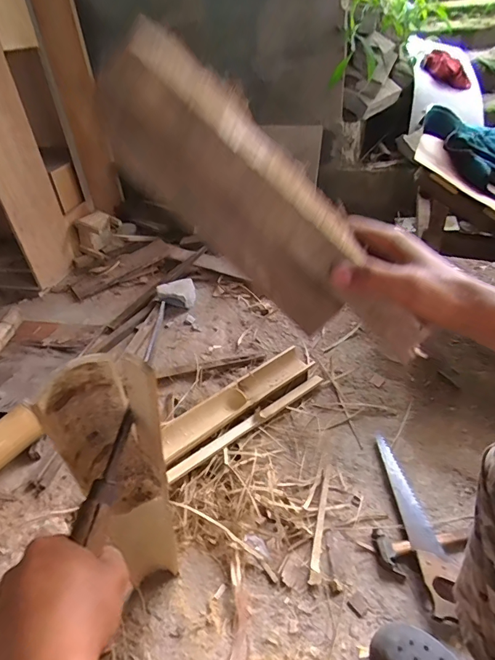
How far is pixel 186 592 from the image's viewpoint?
0.795 metres

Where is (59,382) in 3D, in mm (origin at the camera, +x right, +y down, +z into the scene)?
(-149, 42, 322)

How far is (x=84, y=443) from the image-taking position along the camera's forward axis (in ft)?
1.288

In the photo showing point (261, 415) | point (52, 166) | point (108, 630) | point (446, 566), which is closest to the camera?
point (108, 630)

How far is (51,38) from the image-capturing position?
1.539 metres

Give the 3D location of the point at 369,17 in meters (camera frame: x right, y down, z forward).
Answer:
(0.462, -1.181, 1.540)

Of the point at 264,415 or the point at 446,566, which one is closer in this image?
the point at 446,566

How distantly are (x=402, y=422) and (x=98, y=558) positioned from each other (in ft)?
3.061

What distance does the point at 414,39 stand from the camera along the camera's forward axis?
1770mm

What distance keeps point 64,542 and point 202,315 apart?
3.683 feet

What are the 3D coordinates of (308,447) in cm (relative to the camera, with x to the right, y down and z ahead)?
(15.3, 29.5, 102.5)

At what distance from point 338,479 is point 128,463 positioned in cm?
61.9

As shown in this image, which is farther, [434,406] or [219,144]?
[434,406]

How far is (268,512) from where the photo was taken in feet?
2.870

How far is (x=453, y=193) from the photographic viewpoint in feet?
3.344

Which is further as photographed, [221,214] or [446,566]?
[446,566]

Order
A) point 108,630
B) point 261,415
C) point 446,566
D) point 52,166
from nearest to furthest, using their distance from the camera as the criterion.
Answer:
point 108,630 < point 446,566 < point 261,415 < point 52,166

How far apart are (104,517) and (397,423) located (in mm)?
910

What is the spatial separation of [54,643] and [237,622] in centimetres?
64.3

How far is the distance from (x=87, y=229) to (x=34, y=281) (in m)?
0.304

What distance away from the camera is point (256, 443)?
1011 millimetres

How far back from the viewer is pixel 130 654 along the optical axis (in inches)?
28.37

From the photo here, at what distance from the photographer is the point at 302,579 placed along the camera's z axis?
2.598 feet
